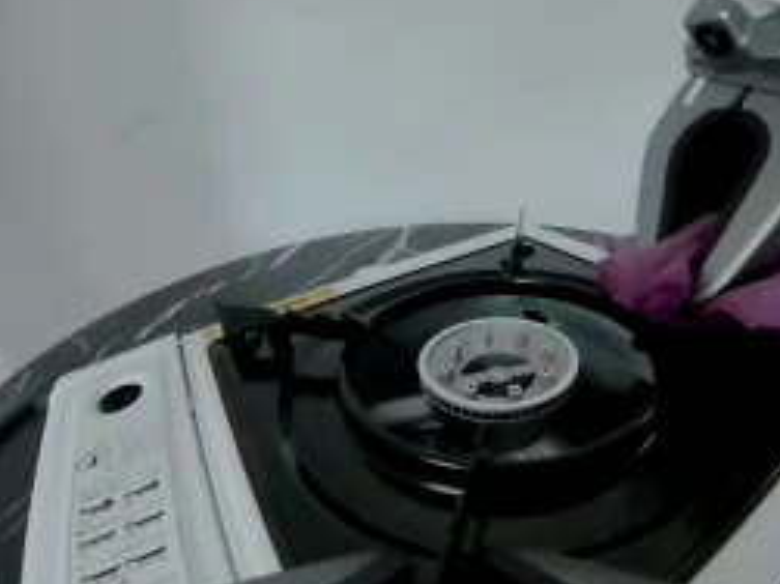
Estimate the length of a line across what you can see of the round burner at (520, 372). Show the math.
Real span ≈ 6.6 cm
Opposite edges: (417, 372), (579, 372)
Apparent span = 579 - 417 = 162 px
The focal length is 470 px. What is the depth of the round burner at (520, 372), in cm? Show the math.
Depth = focal length × real span / apparent span = 470 × 6.6 / 162 = 19.1 cm
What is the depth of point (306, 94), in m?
0.707
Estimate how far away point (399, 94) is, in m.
0.752
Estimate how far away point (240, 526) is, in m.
0.131
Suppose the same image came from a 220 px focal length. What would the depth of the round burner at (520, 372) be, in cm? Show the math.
Depth = focal length × real span / apparent span = 220 × 6.6 / 162 = 9.0 cm
